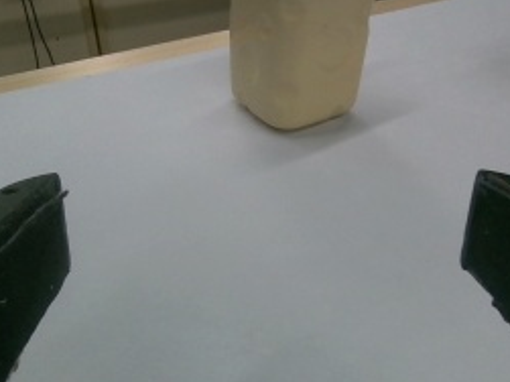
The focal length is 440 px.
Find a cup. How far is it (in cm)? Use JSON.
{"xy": [297, 15], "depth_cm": 27.1}
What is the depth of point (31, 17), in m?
1.314
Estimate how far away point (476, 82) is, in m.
0.393
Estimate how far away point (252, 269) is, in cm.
22.1
